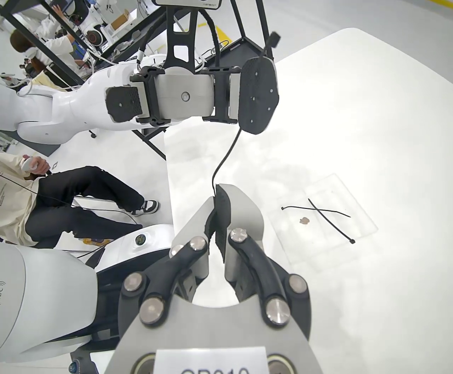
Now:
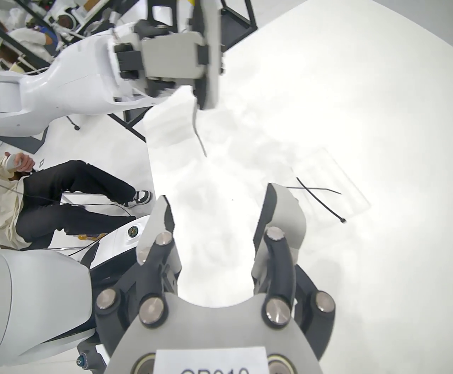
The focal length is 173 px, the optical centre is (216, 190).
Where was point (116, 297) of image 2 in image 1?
on the gripper
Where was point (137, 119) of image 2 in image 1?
[153, 133]
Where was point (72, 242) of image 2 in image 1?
[77, 245]
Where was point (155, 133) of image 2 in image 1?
[174, 149]
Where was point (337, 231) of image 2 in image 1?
[345, 252]
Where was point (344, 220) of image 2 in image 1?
[354, 241]
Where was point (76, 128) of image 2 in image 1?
[93, 136]
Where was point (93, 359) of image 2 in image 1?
[86, 367]
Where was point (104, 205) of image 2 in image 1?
[112, 212]
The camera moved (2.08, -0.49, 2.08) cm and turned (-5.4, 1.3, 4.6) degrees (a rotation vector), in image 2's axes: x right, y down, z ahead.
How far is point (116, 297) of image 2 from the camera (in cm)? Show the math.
Match in image 1: it moves with the camera, so can't triangulate
Depth ≈ 7.3 cm
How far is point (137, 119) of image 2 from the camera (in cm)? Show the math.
Match in image 1: (153, 133)
Lens distortion: small
Without the rotation = (153, 133) rotated by (5.4, -1.3, -4.6) degrees = (141, 119)
Shift in x = 141 - 137 = 4 px, too small to triangulate
Depth ≈ 90.8 cm
